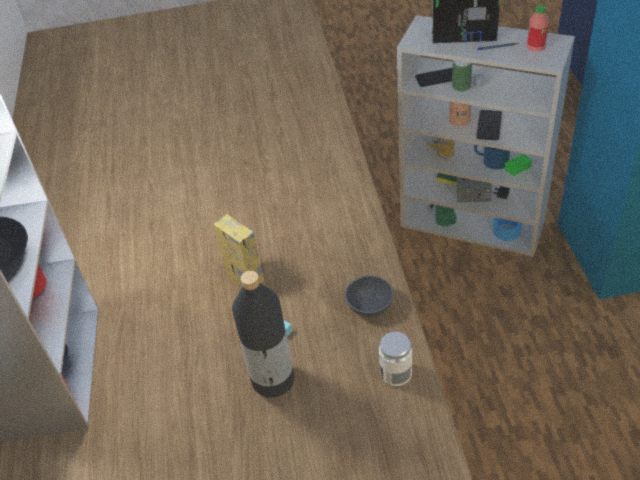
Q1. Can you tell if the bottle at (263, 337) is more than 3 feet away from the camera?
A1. yes

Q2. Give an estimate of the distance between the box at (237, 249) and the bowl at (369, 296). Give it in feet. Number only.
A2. 1.0

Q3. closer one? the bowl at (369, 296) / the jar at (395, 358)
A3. jar

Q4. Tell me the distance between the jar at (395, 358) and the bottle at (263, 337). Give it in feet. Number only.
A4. 0.8

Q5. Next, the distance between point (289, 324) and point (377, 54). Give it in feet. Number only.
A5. 8.5

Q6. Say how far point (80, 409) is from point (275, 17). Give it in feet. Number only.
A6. 4.9

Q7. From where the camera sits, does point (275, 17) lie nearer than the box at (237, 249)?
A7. no

